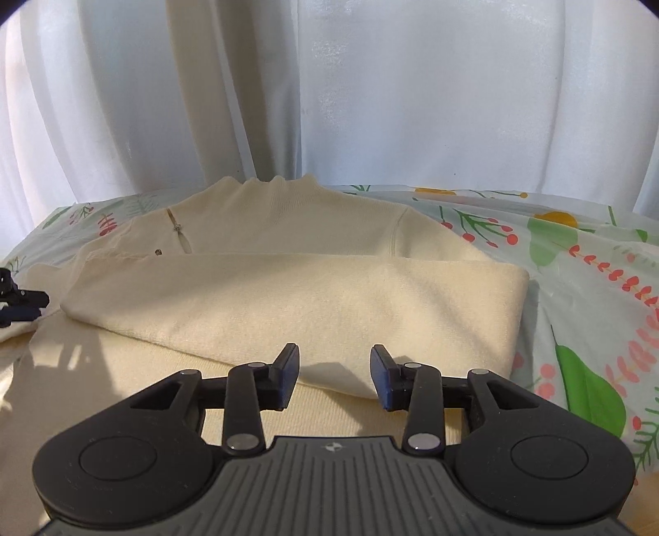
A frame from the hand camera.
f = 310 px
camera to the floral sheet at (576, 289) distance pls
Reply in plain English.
Estimated at 7.6 inches.

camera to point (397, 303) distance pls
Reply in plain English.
Estimated at 8.1 inches.

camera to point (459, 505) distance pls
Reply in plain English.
Estimated at 1.5 inches.

